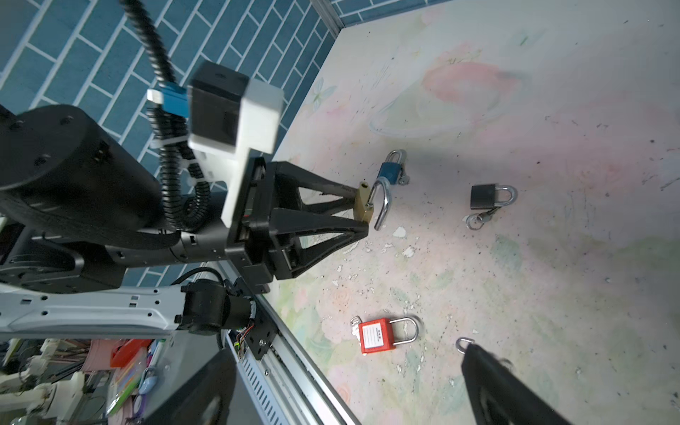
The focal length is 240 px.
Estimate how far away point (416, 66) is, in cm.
49.2
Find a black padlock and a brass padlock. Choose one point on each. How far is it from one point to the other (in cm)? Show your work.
Black padlock: pixel (482, 193), depth ≈ 32.4 cm
Brass padlock: pixel (362, 213), depth ≈ 20.0 cm
Offset in the image plane ≈ 17.4 cm
Depth offset = 32.4 − 20.0 = 12.4 cm
Straight-line distance = √(offset in the image plane² + depth offset²) = √(17.4² + 12.4²) = 21.4 cm
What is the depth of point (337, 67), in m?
0.669
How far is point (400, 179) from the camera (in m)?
0.422
